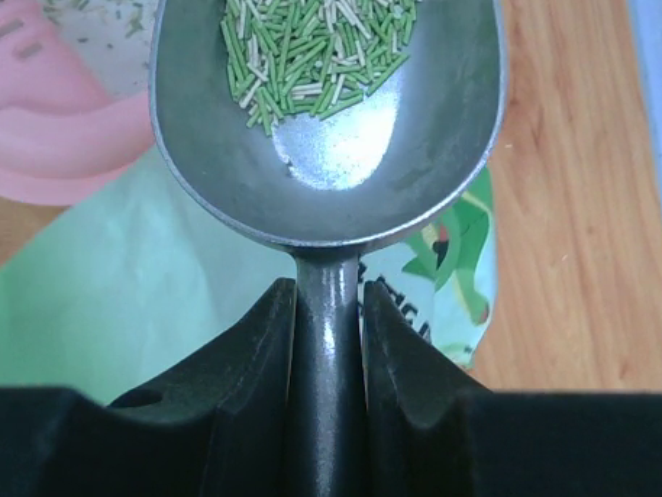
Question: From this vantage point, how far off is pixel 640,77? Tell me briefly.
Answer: Depth: 20 inches.

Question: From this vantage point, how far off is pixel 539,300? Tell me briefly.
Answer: Depth: 19 inches.

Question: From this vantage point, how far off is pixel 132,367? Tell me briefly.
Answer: Depth: 7 inches.

